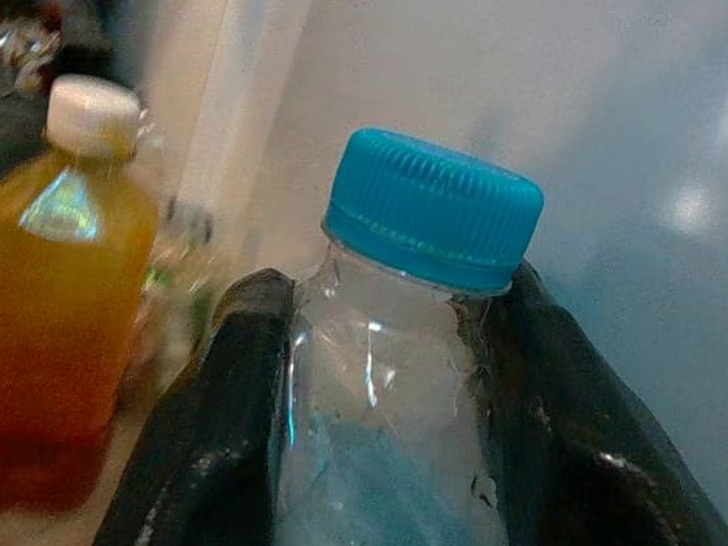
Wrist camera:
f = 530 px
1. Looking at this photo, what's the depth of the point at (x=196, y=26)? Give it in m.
approximately 0.423 m
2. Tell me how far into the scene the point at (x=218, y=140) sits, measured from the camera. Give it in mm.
approximately 398 mm
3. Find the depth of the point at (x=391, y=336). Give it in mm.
approximately 78 mm
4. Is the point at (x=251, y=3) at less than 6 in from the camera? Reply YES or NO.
NO
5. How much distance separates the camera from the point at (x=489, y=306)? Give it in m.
approximately 0.080 m
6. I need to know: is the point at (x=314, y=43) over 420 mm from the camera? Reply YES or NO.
NO
